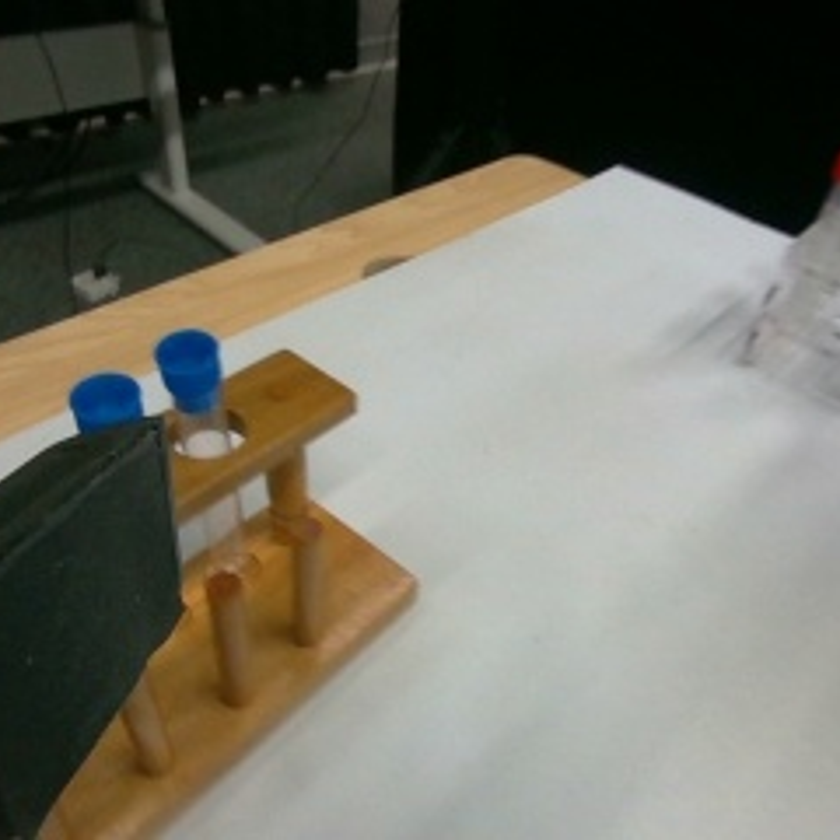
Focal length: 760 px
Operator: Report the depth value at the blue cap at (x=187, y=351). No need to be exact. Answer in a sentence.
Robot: The estimated depth of the blue cap at (x=187, y=351) from the camera is 197 millimeters.
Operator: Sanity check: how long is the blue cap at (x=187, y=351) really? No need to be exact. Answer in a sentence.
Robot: At its longest, the blue cap at (x=187, y=351) measures roughly 22 millimeters.
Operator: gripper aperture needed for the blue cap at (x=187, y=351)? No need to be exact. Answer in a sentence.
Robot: The width across the blue cap at (x=187, y=351) works out to 14 millimeters.
